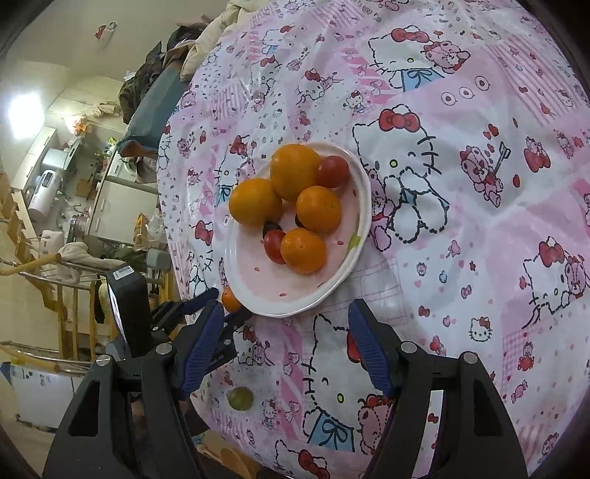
The spot at pixel (279, 356) closer than the spot at pixel (403, 119)? True or false? false
Please compute the straight-line distance between the spot at pixel (279, 356) and the spot at pixel (436, 163). 24.6 cm
Depth to the spot at pixel (350, 107), please. 21.7 cm
From this vantage point, how far off is the spot at pixel (436, 163)? 14.9 cm
From the camera, how far is the spot at pixel (446, 259)? 13.3 cm
Tell me the distance between the camera and the spot at pixel (335, 367). 18.3 cm
Estimate depth: the spot at pixel (212, 66). 47.0 cm
